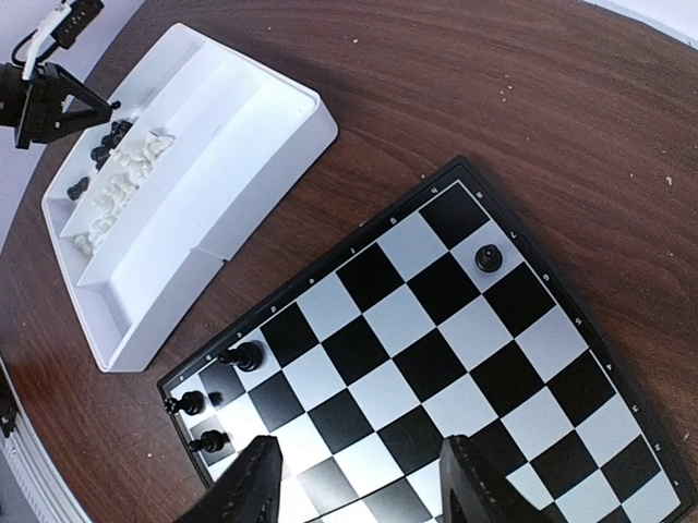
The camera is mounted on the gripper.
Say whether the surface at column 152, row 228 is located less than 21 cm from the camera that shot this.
no
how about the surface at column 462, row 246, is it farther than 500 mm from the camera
no
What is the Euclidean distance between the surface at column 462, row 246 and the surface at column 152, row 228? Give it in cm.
roughly 27.0 cm
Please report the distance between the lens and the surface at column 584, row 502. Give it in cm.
roughly 15.1 cm
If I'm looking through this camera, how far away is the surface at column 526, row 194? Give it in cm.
roughly 22.1 cm
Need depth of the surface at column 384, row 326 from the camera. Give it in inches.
roughly 8.4 in
